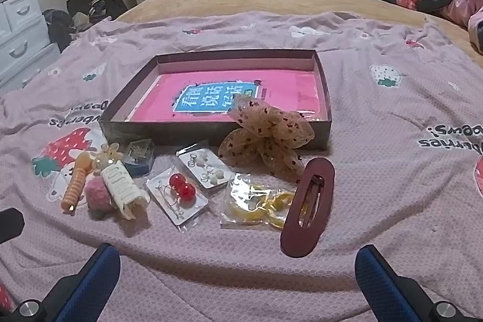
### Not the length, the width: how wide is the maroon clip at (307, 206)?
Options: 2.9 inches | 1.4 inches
1.4 inches

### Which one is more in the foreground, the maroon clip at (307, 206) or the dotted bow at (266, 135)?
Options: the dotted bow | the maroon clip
the maroon clip

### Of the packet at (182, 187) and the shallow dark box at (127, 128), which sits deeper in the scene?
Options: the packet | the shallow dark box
the shallow dark box

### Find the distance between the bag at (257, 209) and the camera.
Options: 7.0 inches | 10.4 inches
10.4 inches

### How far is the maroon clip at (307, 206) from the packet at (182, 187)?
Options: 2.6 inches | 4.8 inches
4.8 inches

